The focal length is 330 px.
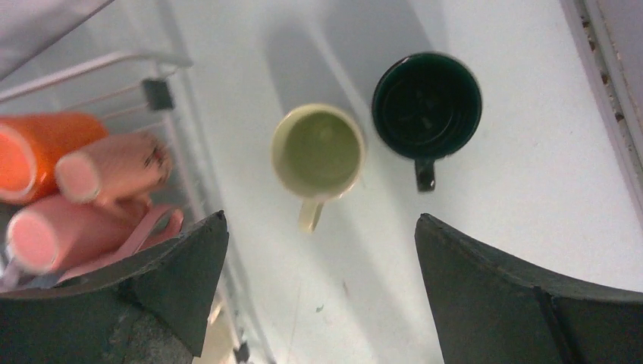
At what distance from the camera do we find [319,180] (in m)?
0.36

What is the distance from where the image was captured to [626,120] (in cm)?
32.1

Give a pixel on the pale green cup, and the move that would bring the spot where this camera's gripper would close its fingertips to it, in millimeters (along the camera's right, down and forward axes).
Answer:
(319, 152), offset (-4, -52, 226)

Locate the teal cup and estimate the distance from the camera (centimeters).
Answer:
[427,105], 34.3 centimeters

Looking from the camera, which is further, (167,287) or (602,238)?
(602,238)

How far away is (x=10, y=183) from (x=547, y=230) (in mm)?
549

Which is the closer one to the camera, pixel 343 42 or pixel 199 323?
pixel 199 323

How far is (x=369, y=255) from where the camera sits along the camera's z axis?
1.297 feet

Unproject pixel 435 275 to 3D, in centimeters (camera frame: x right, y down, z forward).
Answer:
(4.2, 3.5, 12.3)

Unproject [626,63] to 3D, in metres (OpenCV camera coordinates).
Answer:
(0.290, -0.114, 0.311)

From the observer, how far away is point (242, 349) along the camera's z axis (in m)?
0.38

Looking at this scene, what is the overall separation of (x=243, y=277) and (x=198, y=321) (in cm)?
33.3

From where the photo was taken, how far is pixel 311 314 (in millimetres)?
426

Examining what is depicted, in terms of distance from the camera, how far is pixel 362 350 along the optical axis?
423 mm

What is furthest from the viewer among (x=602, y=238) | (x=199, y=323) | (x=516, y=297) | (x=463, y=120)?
(x=602, y=238)

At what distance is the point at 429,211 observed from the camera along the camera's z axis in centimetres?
37.2

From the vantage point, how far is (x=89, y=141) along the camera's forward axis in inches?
13.70

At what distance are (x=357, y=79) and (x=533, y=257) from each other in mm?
279

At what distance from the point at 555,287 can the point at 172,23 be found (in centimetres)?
43.9
